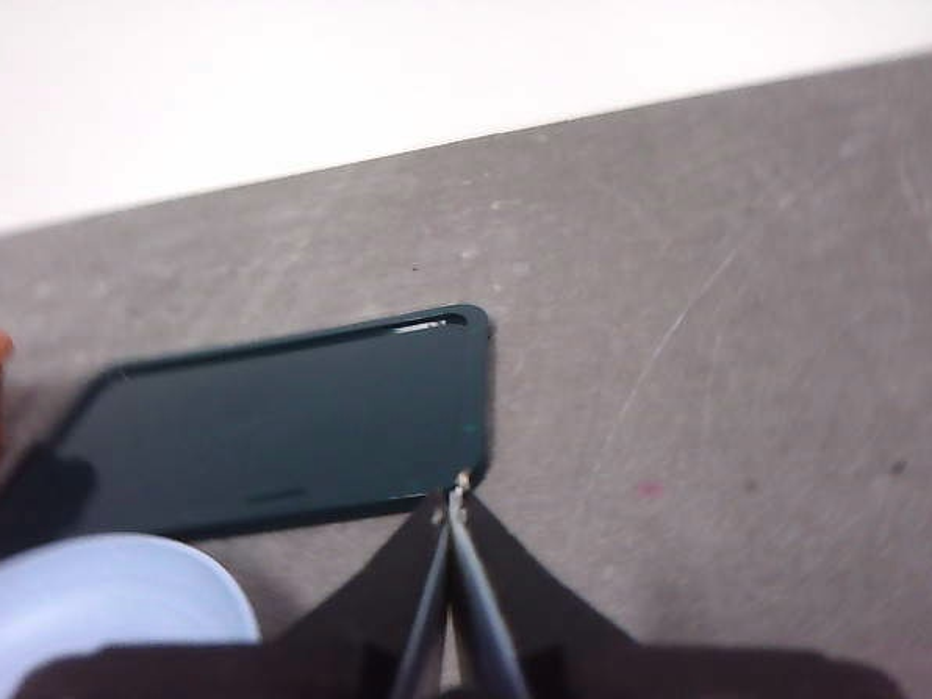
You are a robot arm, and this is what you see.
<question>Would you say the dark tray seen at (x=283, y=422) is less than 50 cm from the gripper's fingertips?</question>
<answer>Yes.</answer>
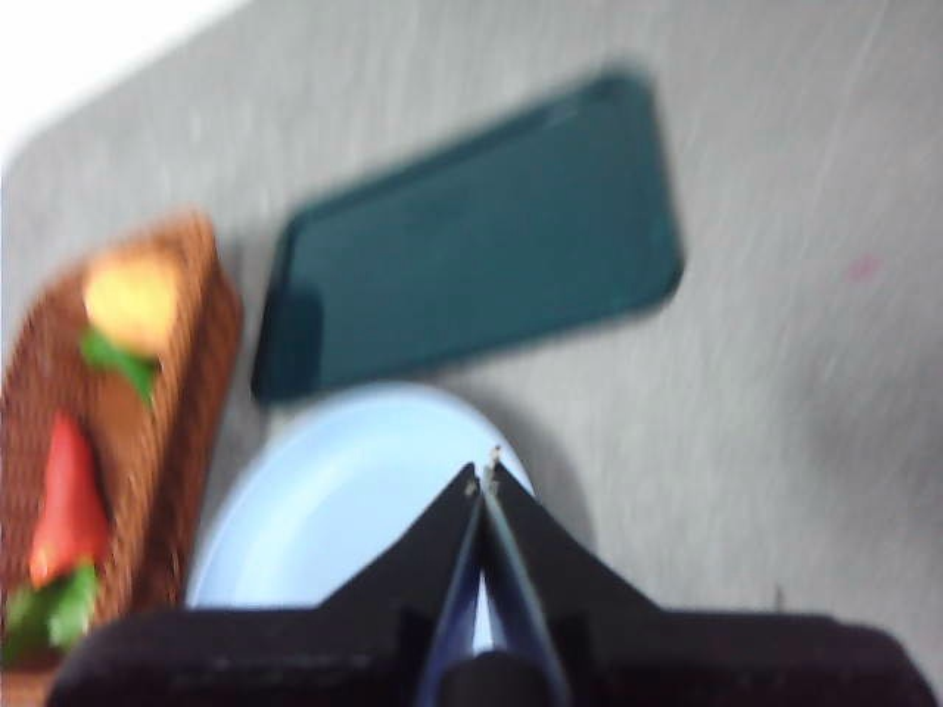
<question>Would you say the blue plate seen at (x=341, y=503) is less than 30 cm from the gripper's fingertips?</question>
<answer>Yes.</answer>
